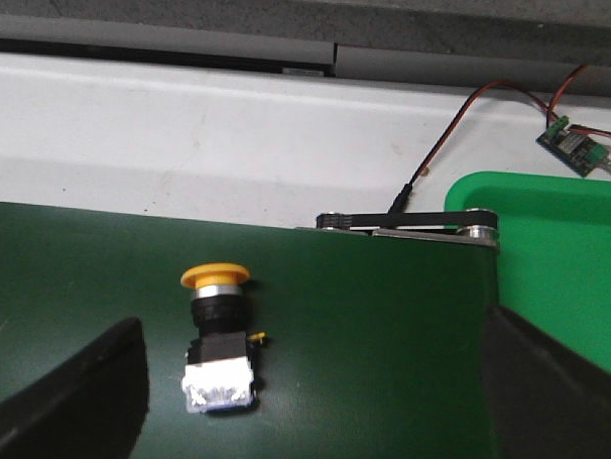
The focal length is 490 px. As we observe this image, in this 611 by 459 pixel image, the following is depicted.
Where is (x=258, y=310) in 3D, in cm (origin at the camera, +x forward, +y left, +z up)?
(28.8, 2.7, -4.7)

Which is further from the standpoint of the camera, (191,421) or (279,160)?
(279,160)

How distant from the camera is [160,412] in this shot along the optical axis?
267 millimetres

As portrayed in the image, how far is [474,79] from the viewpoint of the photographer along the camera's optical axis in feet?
1.394

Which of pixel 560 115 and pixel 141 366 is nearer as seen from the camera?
pixel 141 366

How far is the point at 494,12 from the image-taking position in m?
0.343

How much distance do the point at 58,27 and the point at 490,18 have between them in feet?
1.146

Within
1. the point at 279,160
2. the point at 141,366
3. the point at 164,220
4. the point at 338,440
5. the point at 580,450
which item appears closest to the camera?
the point at 580,450

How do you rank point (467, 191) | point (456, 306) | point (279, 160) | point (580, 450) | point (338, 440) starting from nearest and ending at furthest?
point (580, 450) → point (338, 440) → point (456, 306) → point (467, 191) → point (279, 160)

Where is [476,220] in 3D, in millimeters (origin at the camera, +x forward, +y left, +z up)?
(306, -106, 6)

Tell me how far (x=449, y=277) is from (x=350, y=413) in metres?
0.096

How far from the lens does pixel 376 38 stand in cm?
37.2

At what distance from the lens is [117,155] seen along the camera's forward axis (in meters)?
0.412

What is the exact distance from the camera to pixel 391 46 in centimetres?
37.7

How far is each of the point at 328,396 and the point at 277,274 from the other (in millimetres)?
74

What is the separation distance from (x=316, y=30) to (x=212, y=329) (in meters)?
0.239

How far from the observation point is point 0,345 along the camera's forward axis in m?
0.283

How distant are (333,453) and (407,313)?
0.278 ft

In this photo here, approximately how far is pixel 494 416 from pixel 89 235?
268 millimetres

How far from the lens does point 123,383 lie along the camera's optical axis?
10.1 cm

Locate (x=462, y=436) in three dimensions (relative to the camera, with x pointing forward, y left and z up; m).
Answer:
(0.259, -0.081, -0.107)

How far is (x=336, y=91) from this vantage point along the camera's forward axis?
1.439ft

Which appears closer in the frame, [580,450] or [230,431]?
[580,450]
